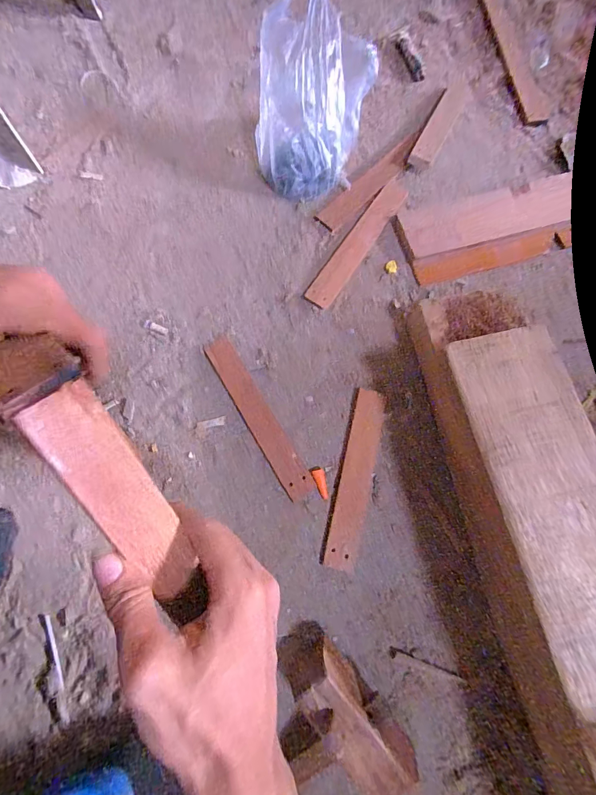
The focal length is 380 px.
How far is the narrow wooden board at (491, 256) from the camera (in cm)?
54.9
